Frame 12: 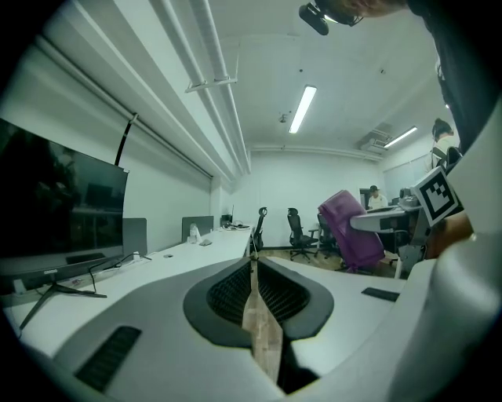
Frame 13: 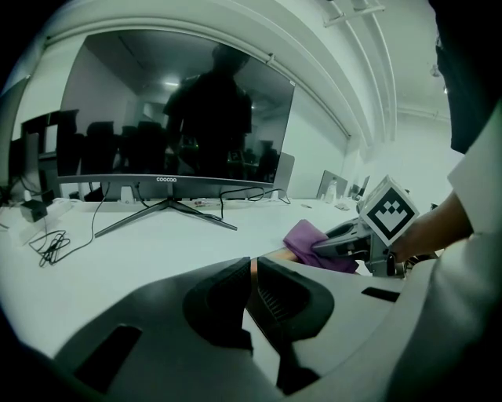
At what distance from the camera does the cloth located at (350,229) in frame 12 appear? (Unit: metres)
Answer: Around 0.18 meters.
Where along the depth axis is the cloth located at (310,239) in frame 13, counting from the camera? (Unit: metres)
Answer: 0.23 meters.
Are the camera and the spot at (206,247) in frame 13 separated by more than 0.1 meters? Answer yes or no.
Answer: Yes.
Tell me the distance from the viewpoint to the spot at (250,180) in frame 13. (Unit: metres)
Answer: Roughly 0.34 meters.
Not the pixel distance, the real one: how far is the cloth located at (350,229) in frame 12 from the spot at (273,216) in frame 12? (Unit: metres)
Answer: approx 3.03 meters
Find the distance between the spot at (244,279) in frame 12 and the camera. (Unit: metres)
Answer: It's roughly 0.09 meters from the lens.
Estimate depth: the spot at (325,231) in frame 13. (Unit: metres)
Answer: Estimated at 0.38 meters.
